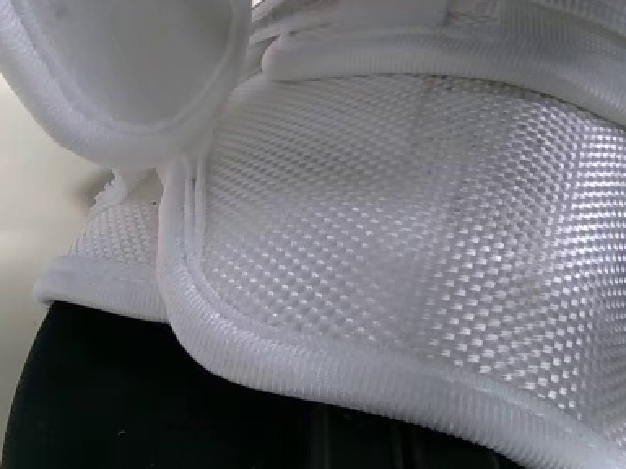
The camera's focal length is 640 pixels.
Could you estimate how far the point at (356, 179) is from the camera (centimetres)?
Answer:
8 centimetres
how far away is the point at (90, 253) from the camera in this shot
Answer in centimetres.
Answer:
9 centimetres
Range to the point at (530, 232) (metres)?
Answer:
0.07 metres
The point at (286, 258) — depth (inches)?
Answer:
3 inches
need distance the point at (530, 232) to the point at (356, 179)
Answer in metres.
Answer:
0.02 metres
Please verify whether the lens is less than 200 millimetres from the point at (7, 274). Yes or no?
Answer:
yes
